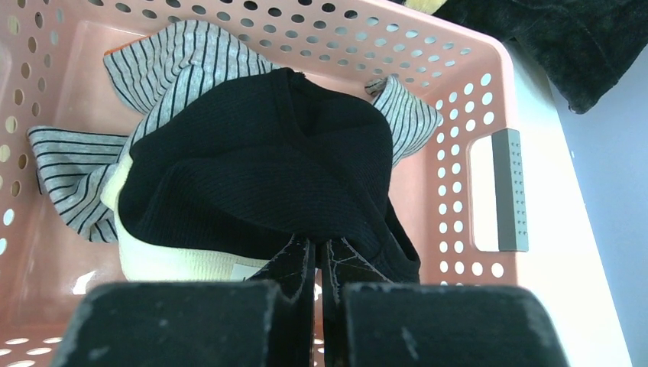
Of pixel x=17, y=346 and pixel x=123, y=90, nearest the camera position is pixel x=17, y=346.
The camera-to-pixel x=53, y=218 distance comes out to 0.188 metres.
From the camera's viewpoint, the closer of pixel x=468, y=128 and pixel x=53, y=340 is pixel x=53, y=340.
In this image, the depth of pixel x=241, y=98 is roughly 0.144 metres.
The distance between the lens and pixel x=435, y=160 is 0.270 metres.
